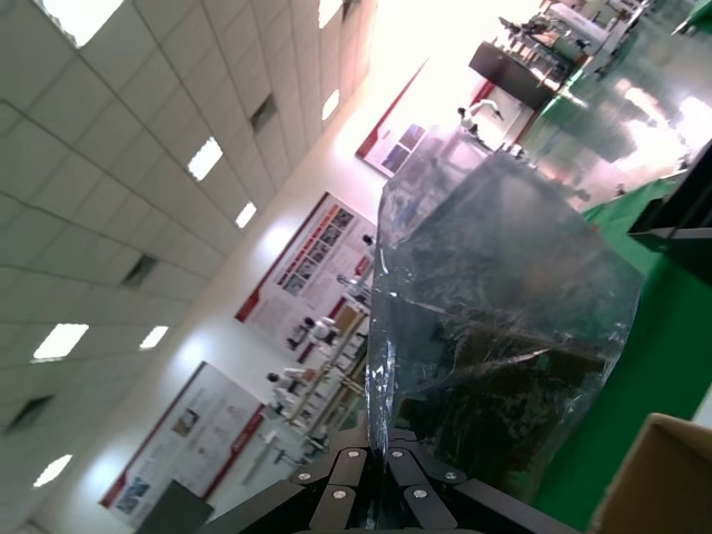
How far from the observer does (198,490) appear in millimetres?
7477

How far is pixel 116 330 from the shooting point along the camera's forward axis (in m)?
6.238

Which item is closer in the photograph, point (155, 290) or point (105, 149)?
point (105, 149)

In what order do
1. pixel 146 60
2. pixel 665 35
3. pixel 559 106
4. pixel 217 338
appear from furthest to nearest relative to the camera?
pixel 217 338
pixel 559 106
pixel 665 35
pixel 146 60

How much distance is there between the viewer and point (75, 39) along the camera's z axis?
3084 millimetres

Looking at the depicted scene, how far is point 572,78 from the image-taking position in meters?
7.407

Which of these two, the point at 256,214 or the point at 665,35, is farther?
the point at 256,214

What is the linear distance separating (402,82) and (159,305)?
6.340 m

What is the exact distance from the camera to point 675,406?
2.602 ft

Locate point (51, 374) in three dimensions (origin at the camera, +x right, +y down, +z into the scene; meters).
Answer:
(-3.790, 1.373, 5.432)

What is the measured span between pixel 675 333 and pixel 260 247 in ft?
26.656

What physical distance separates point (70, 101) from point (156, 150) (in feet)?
4.254

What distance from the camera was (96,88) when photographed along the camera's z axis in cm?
349.8

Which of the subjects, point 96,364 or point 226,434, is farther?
point 226,434

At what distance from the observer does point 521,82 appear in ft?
26.133

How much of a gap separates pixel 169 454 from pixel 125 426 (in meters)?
1.056

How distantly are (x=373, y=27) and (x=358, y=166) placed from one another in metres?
2.517

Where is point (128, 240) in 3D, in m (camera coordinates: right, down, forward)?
(-2.687, -0.291, 5.195)

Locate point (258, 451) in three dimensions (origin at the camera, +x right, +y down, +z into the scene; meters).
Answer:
(-1.658, 3.266, 7.635)

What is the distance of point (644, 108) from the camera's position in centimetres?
394.3

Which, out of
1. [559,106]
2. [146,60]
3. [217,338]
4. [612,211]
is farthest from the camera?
[217,338]

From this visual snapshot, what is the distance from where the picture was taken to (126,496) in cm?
741.1

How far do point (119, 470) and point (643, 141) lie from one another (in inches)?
358.20
